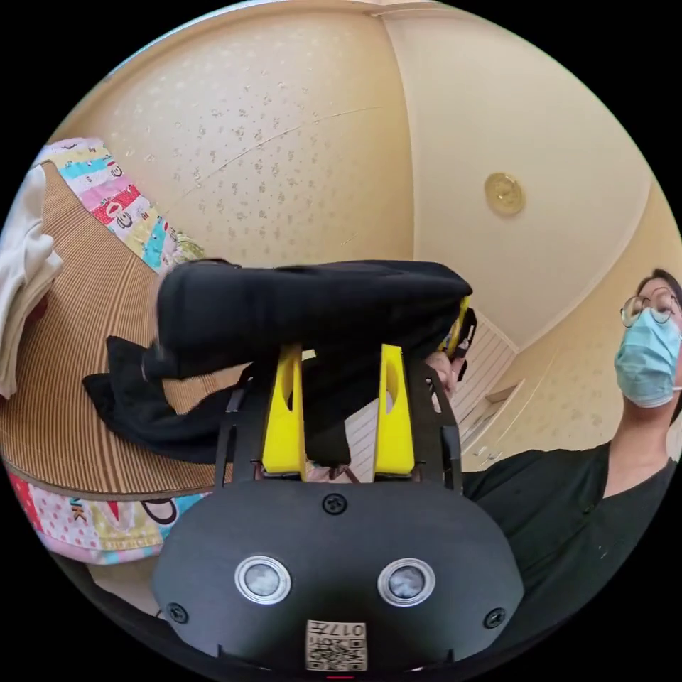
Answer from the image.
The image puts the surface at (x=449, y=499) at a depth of 4.5 cm.
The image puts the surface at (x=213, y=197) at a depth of 88.4 cm.
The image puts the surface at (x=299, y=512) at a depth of 4.3 cm.
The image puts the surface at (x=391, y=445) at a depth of 6.9 cm.
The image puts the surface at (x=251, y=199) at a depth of 105.1 cm.
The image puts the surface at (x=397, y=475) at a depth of 6.0 cm.
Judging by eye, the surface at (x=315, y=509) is 4.4 cm from the camera.
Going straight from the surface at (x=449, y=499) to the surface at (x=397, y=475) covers 2.0 cm.
